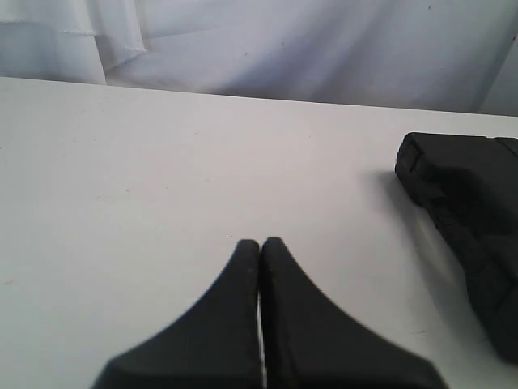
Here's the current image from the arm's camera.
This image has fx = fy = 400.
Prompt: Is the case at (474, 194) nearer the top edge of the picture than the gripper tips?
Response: Yes.

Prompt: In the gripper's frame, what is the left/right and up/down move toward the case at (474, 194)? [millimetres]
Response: It's 211 millimetres right and 83 millimetres down in the gripper's frame.

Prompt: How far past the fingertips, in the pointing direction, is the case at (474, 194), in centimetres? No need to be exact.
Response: The case at (474, 194): 26 centimetres.

